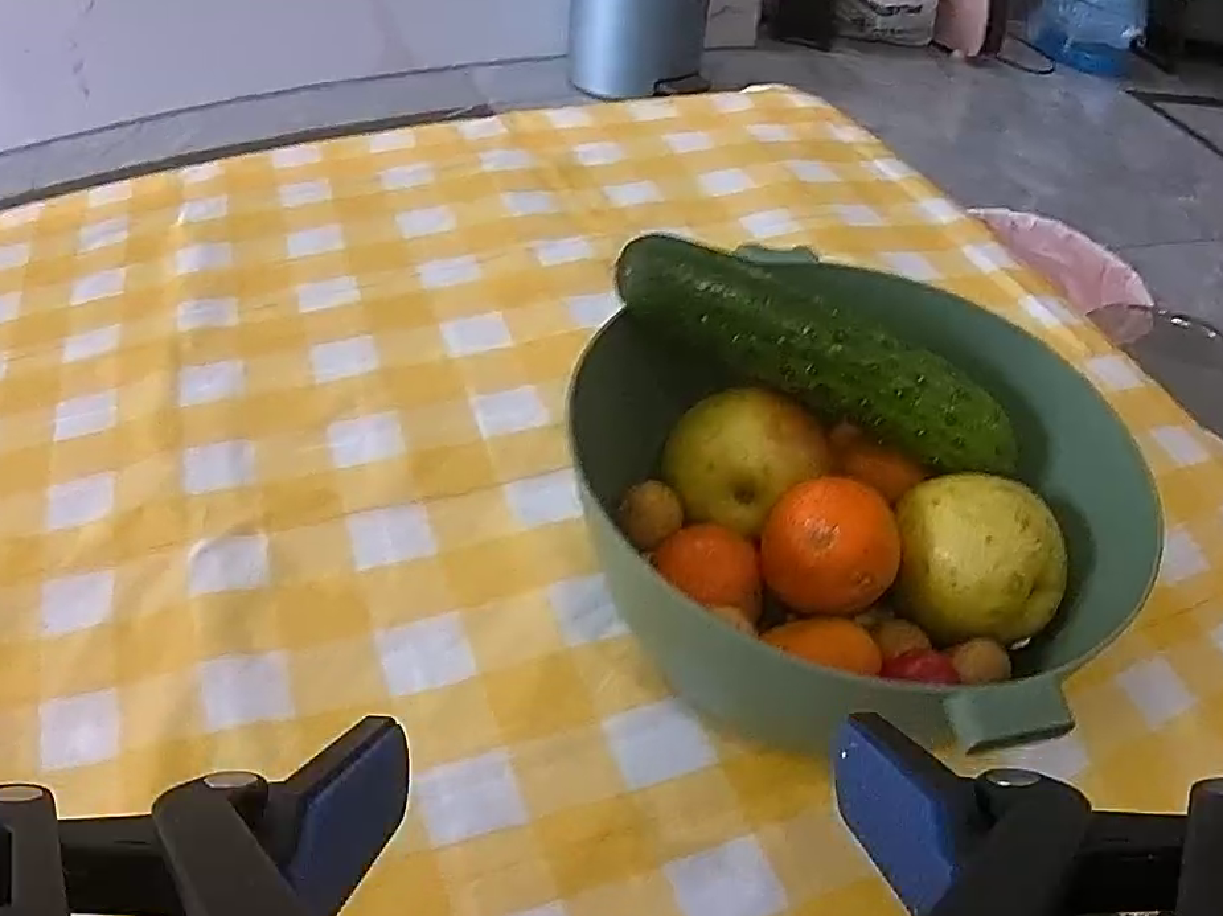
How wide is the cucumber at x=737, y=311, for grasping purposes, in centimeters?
3.4 centimeters
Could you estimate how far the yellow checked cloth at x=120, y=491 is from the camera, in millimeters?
358 millimeters
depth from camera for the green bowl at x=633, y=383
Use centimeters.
32.9 centimeters
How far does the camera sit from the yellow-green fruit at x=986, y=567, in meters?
0.289 meters
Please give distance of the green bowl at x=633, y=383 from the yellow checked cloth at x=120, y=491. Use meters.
0.208 meters
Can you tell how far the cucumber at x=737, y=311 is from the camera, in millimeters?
306 millimeters
